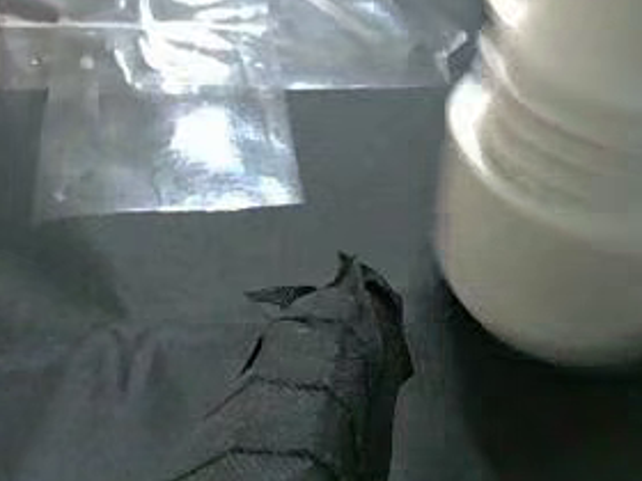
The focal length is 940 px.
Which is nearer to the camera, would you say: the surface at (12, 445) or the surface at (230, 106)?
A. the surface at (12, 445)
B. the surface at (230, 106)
A

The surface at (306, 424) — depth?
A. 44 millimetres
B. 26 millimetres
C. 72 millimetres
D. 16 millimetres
C

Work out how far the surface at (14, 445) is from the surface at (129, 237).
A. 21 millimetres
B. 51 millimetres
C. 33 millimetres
B

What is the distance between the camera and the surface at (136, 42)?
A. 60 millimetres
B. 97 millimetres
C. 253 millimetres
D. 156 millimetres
C

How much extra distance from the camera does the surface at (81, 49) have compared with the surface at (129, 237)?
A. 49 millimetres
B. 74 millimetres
A

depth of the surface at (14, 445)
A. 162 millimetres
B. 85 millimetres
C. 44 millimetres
A

